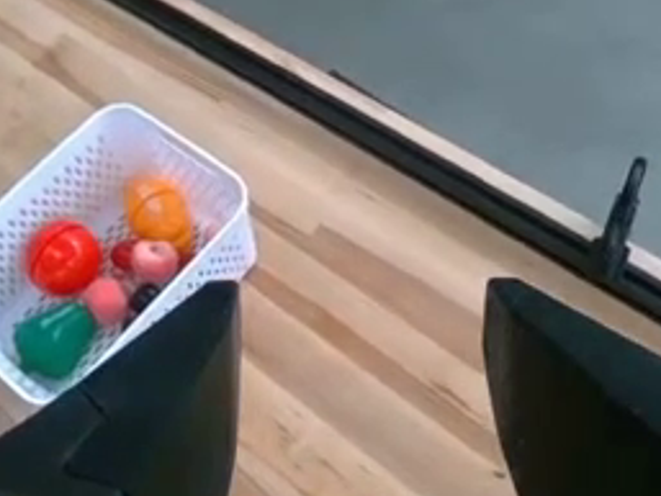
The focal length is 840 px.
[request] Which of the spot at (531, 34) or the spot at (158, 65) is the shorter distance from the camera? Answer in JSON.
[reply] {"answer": "spot at (158, 65)"}
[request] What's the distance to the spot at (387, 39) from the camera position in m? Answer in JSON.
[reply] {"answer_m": 1.86}
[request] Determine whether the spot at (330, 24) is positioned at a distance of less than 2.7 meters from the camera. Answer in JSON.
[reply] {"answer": true}
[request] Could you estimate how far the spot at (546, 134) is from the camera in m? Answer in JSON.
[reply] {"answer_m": 1.70}
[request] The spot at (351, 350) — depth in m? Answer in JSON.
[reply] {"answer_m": 0.59}
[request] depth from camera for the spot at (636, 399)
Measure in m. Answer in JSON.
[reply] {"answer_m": 0.07}
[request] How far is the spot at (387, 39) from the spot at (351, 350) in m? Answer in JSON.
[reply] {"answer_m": 1.39}
